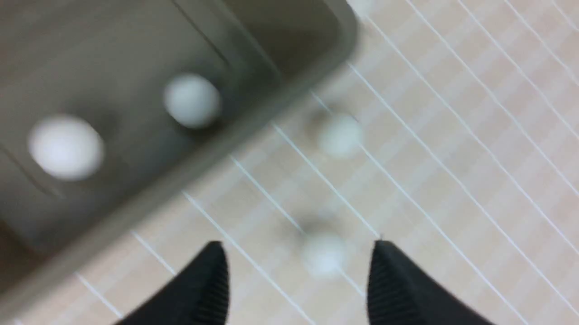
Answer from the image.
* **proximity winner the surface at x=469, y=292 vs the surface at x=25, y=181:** surface at x=25, y=181
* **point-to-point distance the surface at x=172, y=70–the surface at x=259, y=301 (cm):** 20.5
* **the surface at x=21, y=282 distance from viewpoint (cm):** 22.7
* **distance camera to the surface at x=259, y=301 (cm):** 33.1
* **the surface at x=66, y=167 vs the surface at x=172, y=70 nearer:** surface at x=66, y=167
